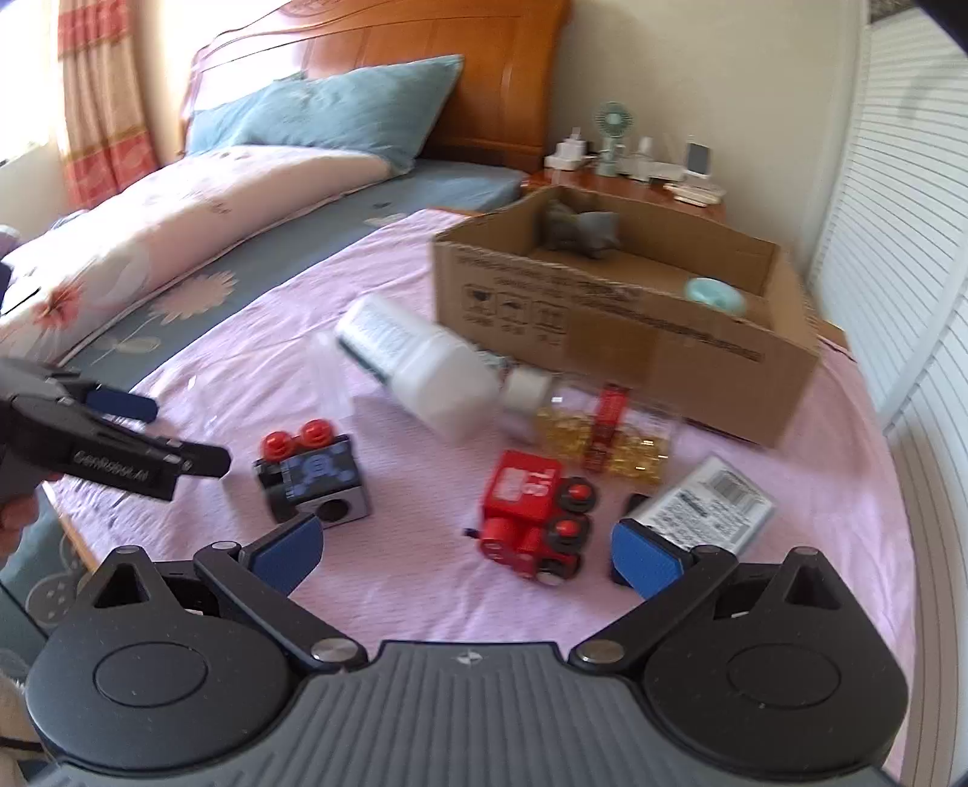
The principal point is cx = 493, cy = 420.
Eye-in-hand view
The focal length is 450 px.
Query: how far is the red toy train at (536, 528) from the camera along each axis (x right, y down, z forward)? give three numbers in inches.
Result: 1.1, 1.8, 7.2
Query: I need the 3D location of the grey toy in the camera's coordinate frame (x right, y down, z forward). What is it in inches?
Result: 4.5, -6.9, 15.6
